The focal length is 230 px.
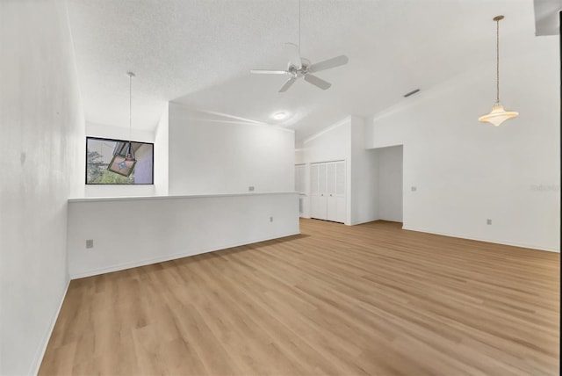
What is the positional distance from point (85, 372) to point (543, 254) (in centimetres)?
639

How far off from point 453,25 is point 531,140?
279 cm

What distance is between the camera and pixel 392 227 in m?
6.35

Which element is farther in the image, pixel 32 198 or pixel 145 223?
pixel 145 223

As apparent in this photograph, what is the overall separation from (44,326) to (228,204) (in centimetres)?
285

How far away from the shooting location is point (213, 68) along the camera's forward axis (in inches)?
149

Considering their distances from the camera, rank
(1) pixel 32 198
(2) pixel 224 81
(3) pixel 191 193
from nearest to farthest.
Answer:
(1) pixel 32 198 < (2) pixel 224 81 < (3) pixel 191 193

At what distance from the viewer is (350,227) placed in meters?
6.45

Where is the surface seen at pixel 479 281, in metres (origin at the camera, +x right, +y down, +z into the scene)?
(2.45, 1.16, 2.80)

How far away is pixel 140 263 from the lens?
3.30m

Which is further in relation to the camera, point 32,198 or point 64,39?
point 64,39

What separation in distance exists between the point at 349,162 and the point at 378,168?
1593 millimetres

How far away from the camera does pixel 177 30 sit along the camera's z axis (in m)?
2.83

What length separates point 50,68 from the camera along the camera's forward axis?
184cm

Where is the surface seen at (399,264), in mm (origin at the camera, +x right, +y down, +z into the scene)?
(1770, 1143, 3365)

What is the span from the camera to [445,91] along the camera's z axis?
5.45m

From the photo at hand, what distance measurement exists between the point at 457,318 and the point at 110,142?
8.09 meters

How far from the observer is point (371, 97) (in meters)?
5.85

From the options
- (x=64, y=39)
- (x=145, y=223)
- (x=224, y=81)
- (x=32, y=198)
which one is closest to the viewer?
(x=32, y=198)

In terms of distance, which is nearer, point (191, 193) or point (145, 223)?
point (145, 223)

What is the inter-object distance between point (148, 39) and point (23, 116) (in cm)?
229

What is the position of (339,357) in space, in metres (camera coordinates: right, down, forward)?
(0.40, 1.16, 1.55)

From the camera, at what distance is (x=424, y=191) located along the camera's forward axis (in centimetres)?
585
